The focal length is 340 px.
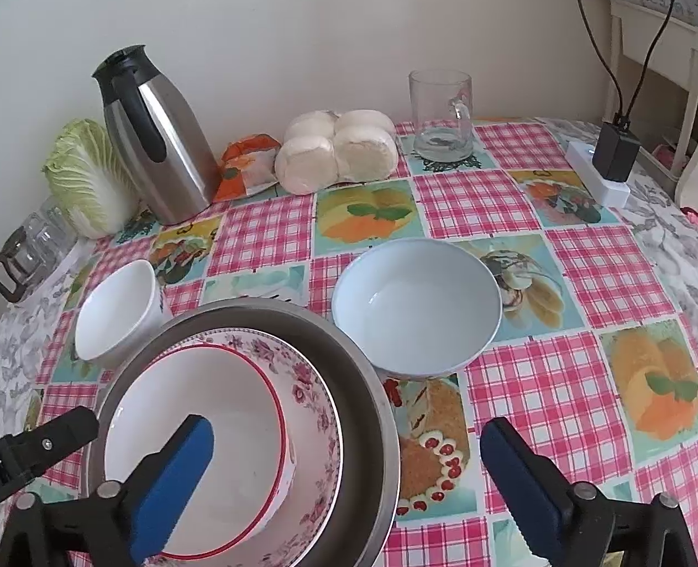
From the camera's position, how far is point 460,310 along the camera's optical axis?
23.7 centimetres

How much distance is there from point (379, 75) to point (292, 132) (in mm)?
213

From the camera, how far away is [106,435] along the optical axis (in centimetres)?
19.0

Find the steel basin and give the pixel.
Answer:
(366,407)

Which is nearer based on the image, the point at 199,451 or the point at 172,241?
the point at 199,451

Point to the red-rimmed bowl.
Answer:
(238, 447)

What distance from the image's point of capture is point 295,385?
0.681 ft

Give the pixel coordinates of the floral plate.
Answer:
[316,418]

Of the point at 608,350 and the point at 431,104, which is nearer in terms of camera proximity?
the point at 608,350

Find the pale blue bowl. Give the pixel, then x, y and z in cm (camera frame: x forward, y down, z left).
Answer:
[415, 307], at (25.1, 1.8, -5.0)

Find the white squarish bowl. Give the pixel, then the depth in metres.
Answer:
(117,313), 0.318 metres

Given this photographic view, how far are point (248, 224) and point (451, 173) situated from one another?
0.261m

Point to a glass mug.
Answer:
(440, 114)

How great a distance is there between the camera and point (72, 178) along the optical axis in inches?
14.53

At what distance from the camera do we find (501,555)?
0.478ft

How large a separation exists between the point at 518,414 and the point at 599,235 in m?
0.234

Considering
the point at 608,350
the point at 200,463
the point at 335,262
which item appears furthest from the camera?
the point at 335,262

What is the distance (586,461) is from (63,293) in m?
0.709

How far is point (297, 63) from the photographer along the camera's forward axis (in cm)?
46.9

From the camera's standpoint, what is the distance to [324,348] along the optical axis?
0.670 feet

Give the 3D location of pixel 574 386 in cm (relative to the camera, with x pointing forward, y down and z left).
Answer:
(20.9, 7.3, -17.4)

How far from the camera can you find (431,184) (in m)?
0.392

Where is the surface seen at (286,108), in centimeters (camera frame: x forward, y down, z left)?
(52.7, -30.7, 10.5)
